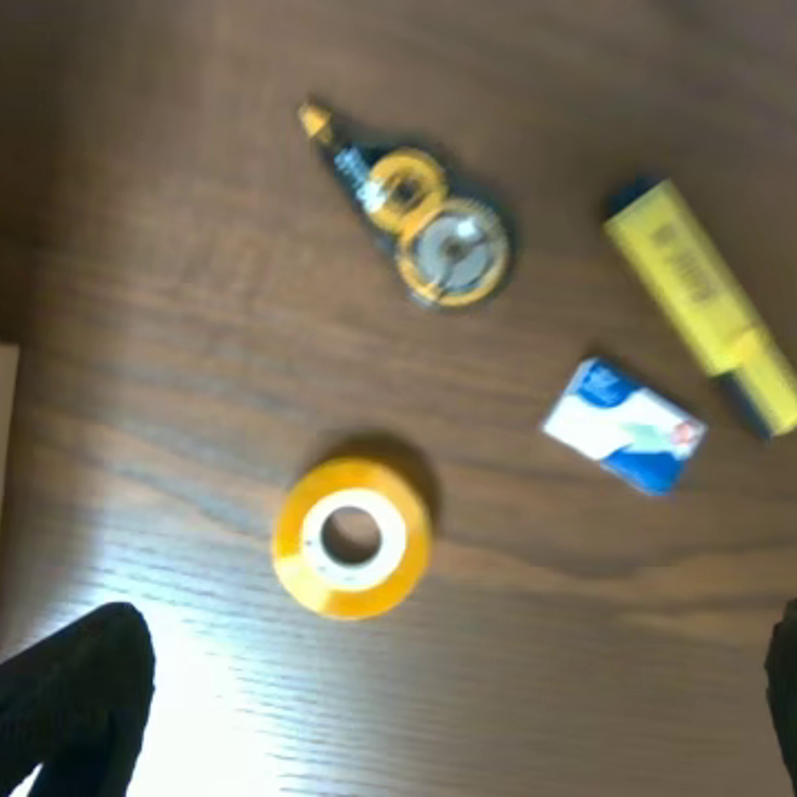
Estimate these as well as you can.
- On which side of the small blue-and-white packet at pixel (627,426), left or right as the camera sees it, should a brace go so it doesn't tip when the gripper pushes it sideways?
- right
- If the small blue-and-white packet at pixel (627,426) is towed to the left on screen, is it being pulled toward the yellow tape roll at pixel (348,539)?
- yes
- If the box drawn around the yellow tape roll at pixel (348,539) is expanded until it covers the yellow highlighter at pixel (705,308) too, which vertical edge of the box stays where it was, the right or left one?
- left
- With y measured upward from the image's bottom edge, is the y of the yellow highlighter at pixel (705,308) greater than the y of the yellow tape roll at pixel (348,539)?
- yes
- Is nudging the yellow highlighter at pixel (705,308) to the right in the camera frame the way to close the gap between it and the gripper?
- no
